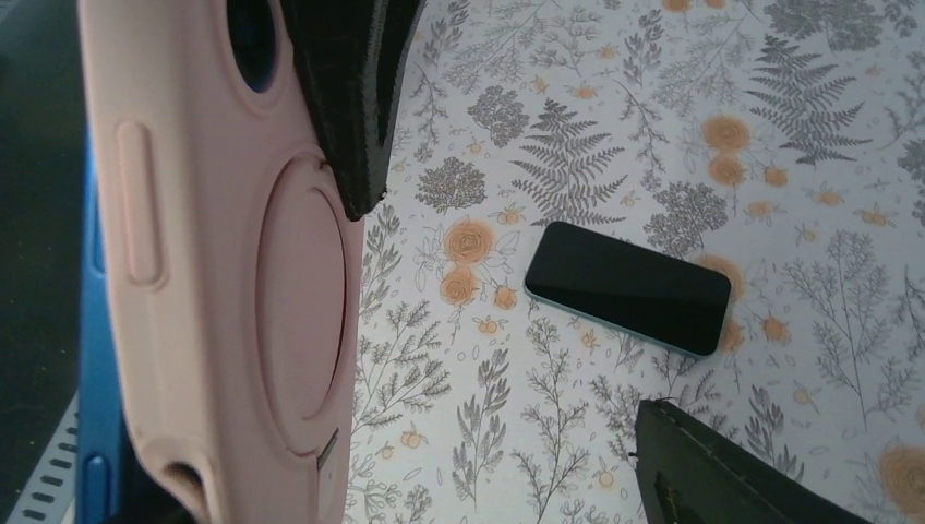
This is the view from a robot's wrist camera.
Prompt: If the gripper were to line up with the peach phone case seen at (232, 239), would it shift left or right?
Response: left

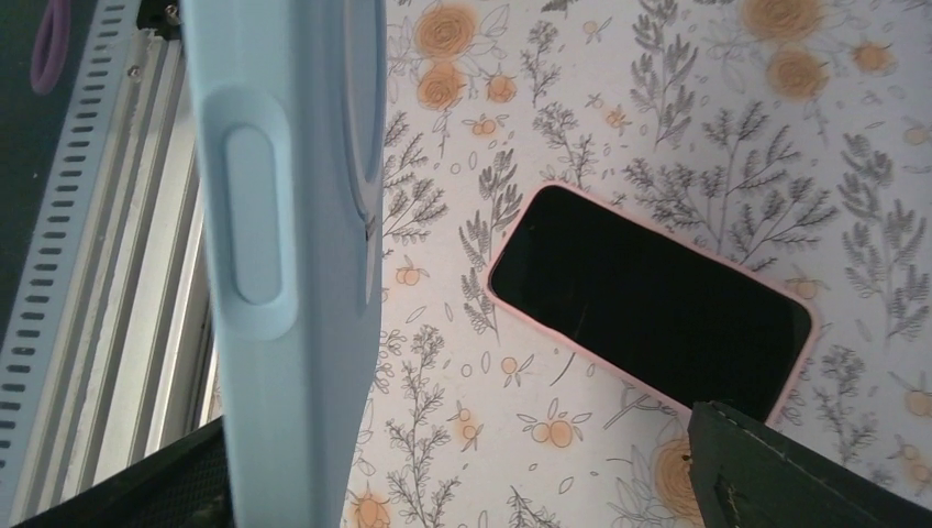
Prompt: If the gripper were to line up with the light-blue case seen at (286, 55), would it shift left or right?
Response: left

